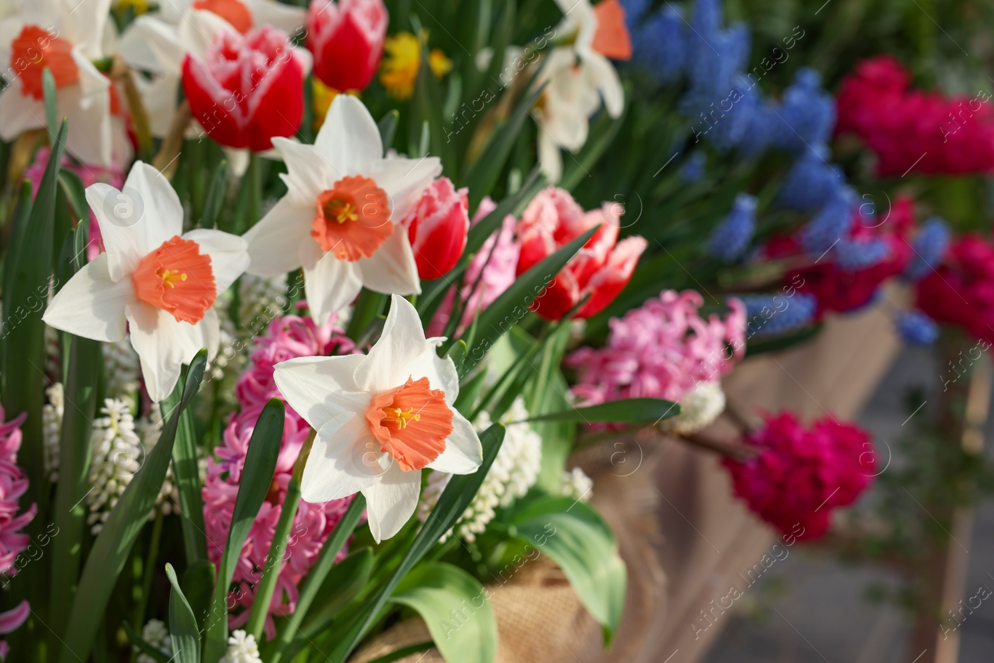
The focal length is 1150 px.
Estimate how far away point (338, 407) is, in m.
0.368
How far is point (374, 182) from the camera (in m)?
0.406
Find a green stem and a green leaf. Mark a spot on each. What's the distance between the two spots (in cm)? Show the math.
Green stem: at (278, 546), depth ≈ 38.8 cm
Green leaf: at (189, 485), depth ≈ 40.3 cm
Gap in the image plane ≈ 3.9 cm
Depth gap = 40.3 − 38.8 = 1.5 cm
Straight-line distance = √(gap in the image plane² + depth gap²) = √(3.9² + 1.5²) = 4.2 cm
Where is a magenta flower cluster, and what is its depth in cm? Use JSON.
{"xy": [233, 461], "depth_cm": 40.3}
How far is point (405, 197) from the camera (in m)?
0.409
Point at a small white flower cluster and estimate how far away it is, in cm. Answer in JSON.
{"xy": [499, 475], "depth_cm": 45.4}
